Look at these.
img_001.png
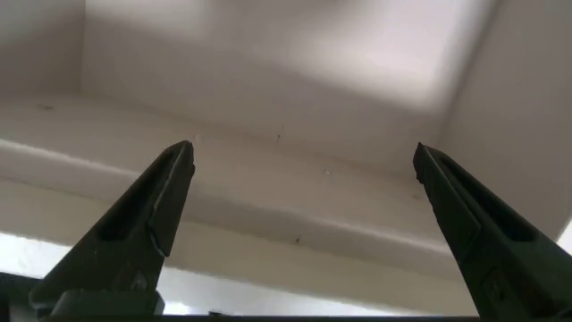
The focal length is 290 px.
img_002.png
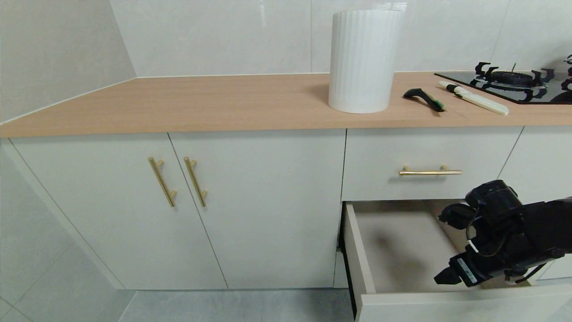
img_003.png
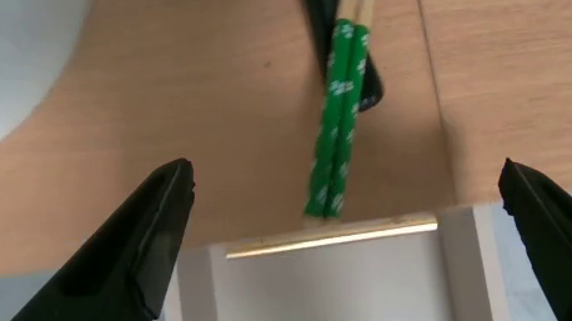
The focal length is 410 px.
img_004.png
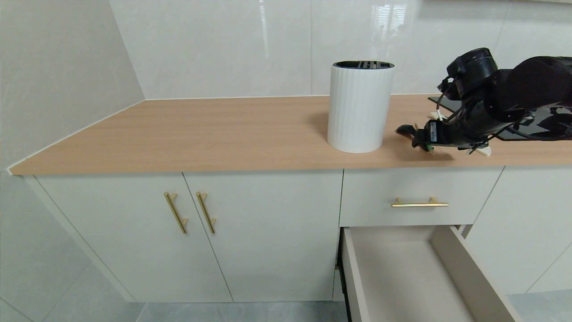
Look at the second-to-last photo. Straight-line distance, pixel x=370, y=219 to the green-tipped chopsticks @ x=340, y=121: four centimetres.
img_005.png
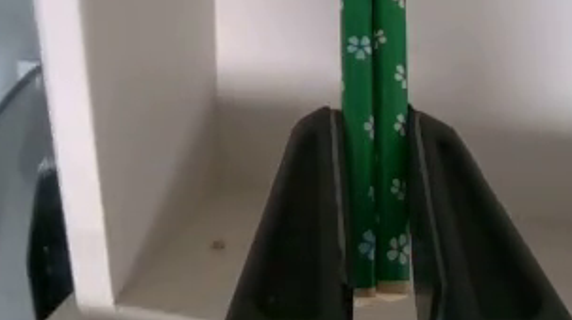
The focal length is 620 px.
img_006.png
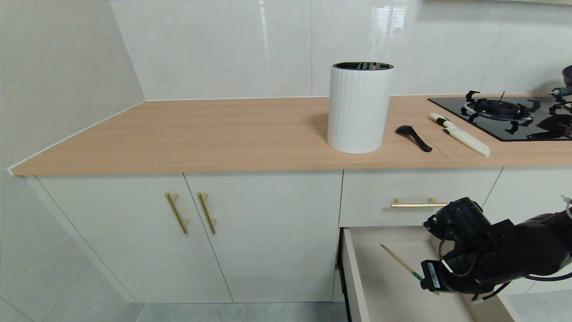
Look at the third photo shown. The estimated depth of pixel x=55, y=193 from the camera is sixteen centimetres.
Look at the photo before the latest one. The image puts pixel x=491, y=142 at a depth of thirty-four centimetres.
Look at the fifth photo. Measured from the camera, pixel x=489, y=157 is thirty-four centimetres away.
